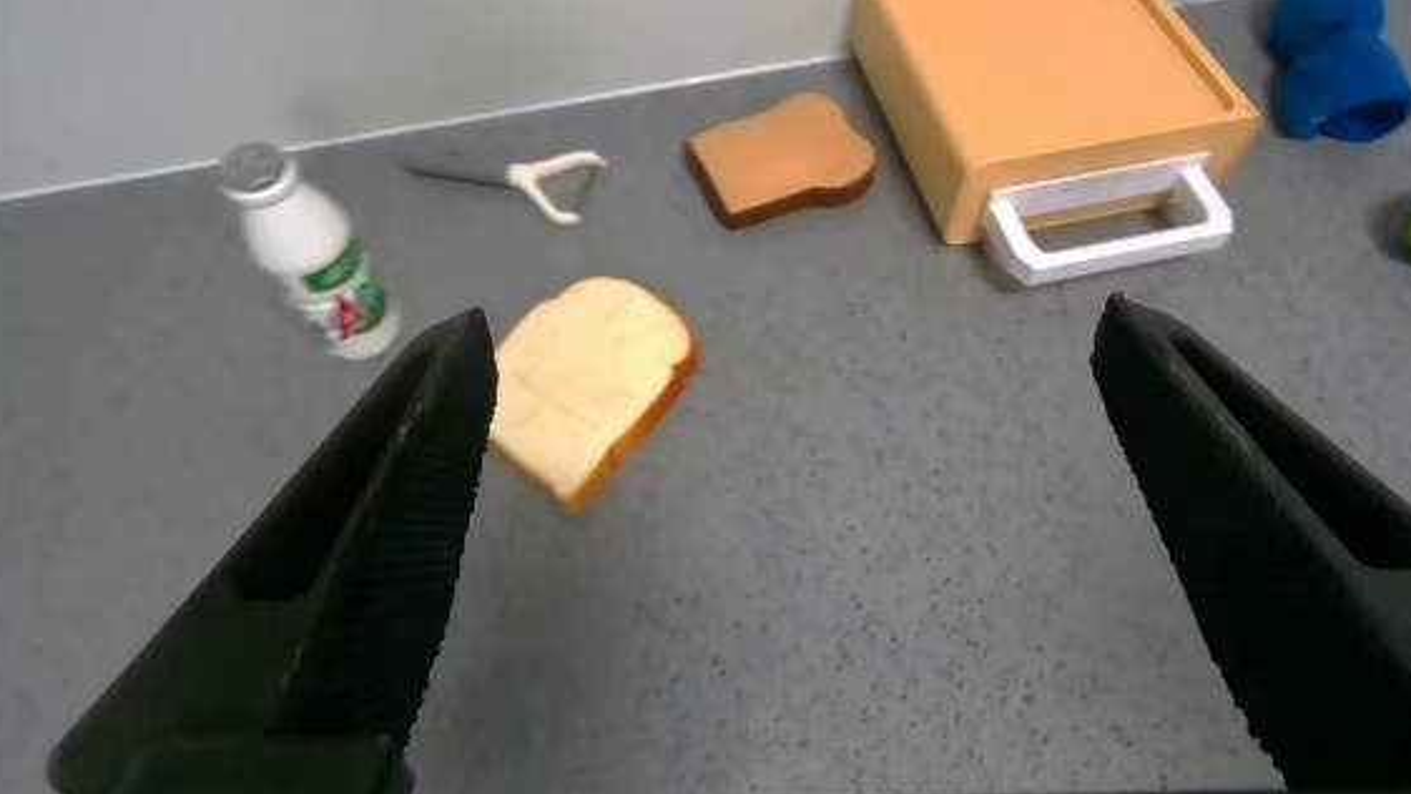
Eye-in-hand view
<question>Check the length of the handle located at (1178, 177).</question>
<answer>0.151 meters.</answer>
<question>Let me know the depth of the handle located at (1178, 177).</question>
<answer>The camera is 0.520 meters from the handle located at (1178, 177).</answer>
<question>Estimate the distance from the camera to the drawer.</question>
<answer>Roughly 0.524 meters.</answer>
